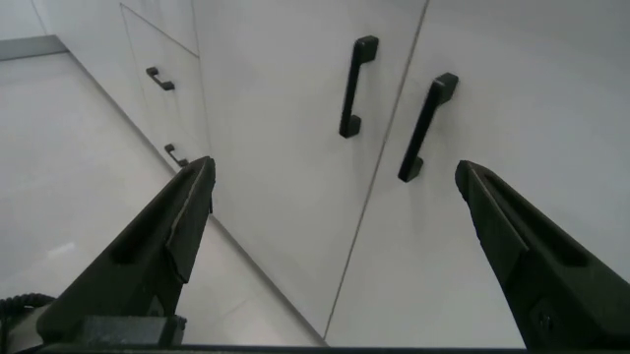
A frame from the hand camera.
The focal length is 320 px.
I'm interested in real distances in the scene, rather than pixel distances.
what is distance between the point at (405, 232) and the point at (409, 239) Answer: 0.9 cm
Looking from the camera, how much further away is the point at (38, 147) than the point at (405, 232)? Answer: 78.1 cm
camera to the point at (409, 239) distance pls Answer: 36.5 cm
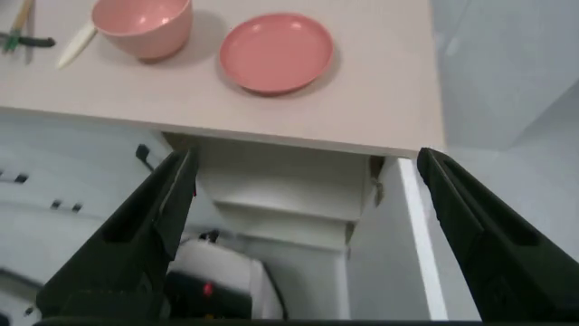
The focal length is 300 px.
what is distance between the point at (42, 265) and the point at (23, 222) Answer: 23.0 cm
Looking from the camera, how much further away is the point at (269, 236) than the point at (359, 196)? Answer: 26.0 cm
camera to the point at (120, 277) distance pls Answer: 6.9 cm
